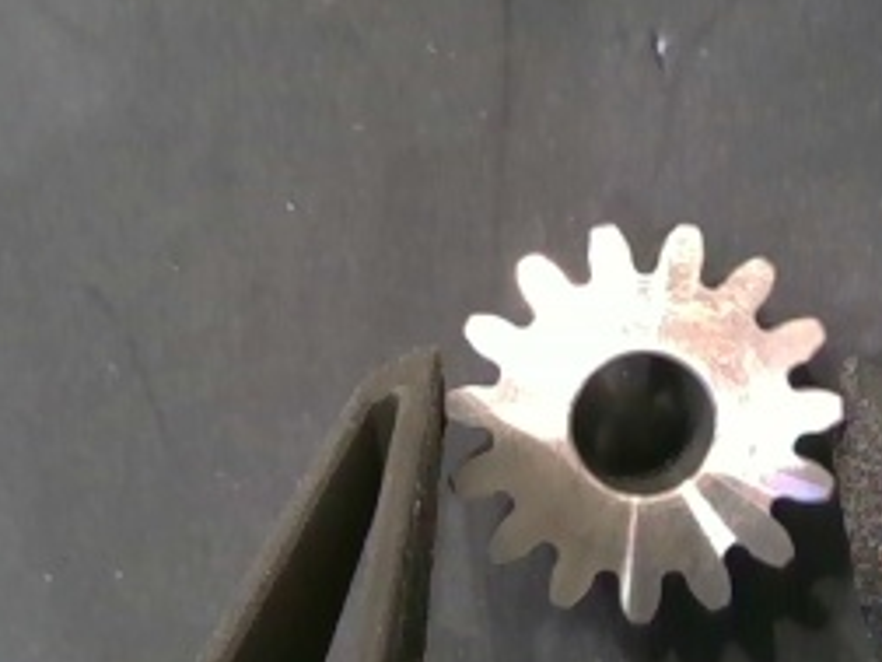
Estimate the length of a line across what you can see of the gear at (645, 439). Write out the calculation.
Real size ≈ 3.7 cm
Edge pixels: (645, 274), (645, 618)
Apparent size = 618 - 274 = 344 px
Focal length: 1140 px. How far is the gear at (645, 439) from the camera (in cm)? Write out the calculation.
Distance from the camera = focal length × real size / apparent size = 1140 × 3.7 / 344 = 12.3 cm
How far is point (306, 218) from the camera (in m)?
0.150
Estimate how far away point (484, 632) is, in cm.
14.7
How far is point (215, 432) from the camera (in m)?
0.150
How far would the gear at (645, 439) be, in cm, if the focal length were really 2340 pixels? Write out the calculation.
Distance from the camera = focal length × real size / apparent size = 2340 × 3.7 / 344 = 25.2 cm
